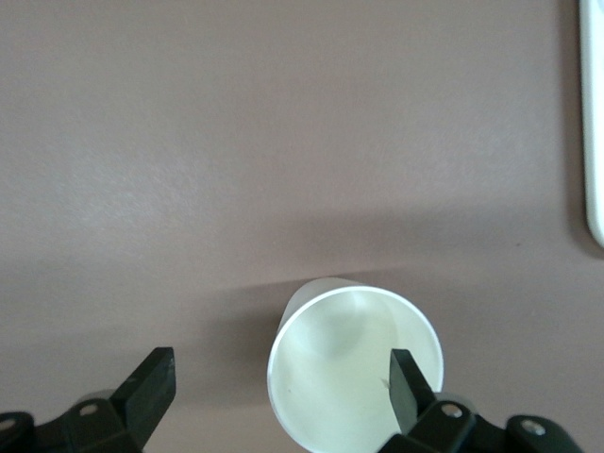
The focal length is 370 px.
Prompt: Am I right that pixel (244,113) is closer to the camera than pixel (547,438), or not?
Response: No

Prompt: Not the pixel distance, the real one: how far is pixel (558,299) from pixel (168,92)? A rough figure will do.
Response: The distance is about 29 cm.

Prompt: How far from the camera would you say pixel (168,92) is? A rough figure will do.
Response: About 22 cm from the camera.

